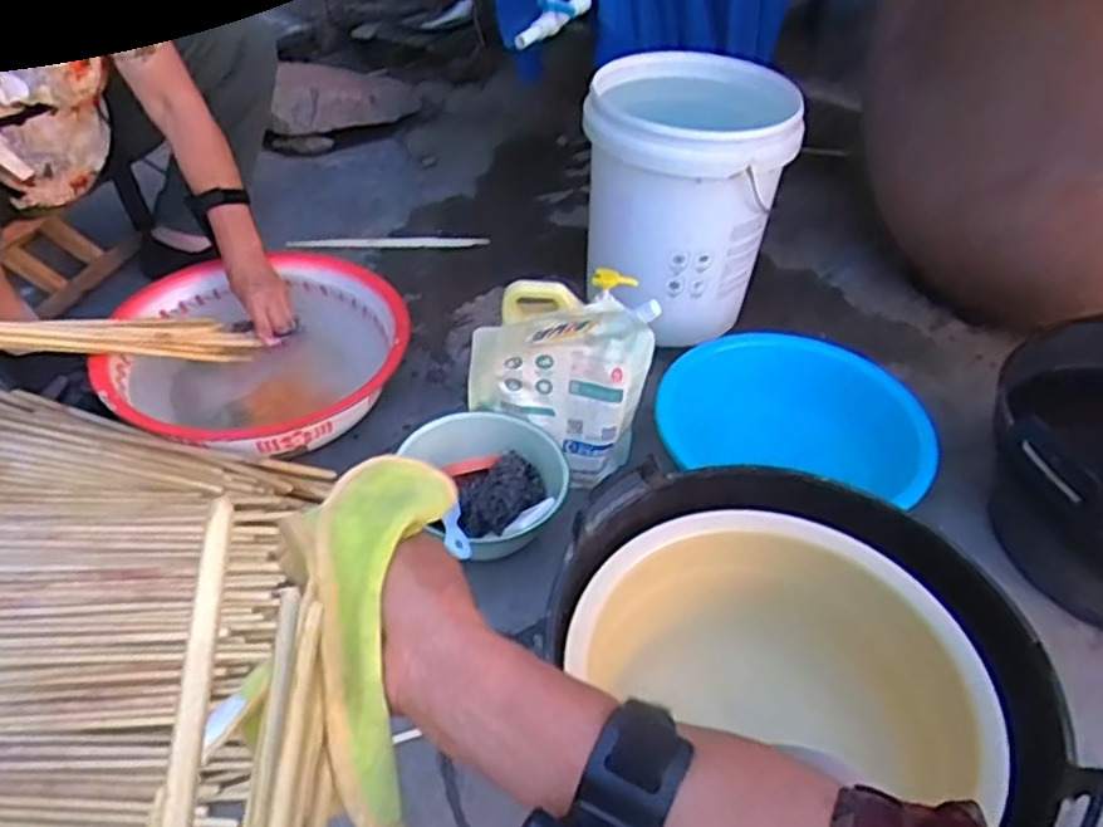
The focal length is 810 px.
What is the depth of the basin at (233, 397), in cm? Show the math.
Edge pixels: (86, 359), (402, 357)
Real size ≈ 42.9 cm
Size in pixels = √((402 − 86)² + (359 − 357)²) = 316 px
Depth = focal length × real size ÷ size in pixels = 810 × 42.9 ÷ 316 = 110.0 cm
